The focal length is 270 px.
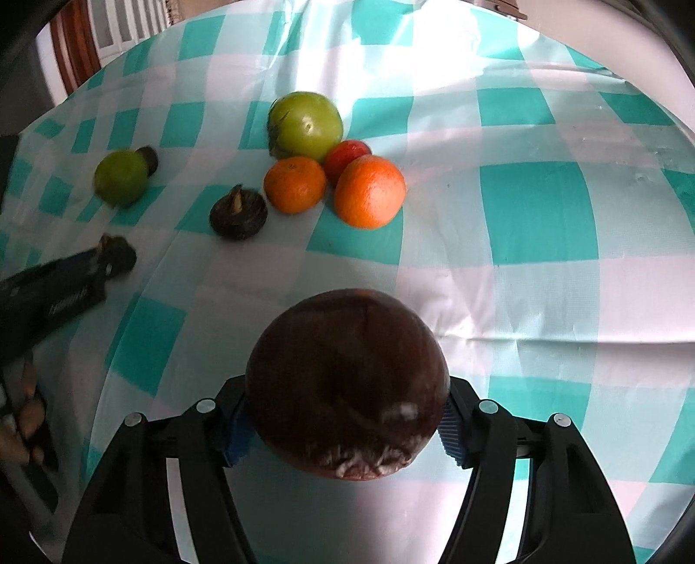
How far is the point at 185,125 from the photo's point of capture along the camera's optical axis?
8.39 inches

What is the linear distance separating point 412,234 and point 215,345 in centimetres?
12.8

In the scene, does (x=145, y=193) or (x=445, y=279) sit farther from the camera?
(x=145, y=193)

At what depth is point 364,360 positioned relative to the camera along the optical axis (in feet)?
0.241

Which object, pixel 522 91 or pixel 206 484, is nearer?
pixel 206 484

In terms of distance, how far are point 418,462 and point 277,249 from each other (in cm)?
13.9

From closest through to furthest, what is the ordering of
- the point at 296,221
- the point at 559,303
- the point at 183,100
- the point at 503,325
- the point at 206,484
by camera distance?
the point at 206,484 → the point at 559,303 → the point at 503,325 → the point at 296,221 → the point at 183,100

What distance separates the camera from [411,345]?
77mm

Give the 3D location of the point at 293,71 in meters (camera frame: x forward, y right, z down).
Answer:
(0.189, -0.053, -0.206)

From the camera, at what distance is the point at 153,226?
17.6 centimetres

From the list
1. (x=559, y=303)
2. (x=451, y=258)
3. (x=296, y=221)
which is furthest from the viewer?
(x=296, y=221)

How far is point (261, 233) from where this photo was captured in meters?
0.165

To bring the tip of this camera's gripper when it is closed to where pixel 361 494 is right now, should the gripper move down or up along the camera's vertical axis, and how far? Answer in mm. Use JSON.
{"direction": "down", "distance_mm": 53}

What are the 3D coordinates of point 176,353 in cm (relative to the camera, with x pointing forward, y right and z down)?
(12.3, -9.6, 3.6)

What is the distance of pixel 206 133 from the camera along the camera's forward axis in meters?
0.219

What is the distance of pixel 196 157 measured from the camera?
0.220 meters

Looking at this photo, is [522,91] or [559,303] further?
[522,91]

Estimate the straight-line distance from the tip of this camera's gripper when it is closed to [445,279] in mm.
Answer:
66

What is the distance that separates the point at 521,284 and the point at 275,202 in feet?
0.492

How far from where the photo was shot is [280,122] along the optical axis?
15.6 centimetres

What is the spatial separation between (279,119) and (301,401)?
17.6 cm

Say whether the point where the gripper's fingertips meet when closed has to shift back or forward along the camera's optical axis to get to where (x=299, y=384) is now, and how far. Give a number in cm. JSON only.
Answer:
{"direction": "back", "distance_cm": 5.5}

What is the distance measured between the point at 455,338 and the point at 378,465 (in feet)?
0.261

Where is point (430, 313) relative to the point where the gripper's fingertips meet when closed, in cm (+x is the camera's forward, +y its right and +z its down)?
(0.4, 4.1, -2.3)

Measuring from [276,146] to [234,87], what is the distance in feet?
0.397

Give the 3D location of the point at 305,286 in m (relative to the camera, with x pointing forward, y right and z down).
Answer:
(0.144, -0.024, -0.001)

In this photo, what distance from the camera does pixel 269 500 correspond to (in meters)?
0.088
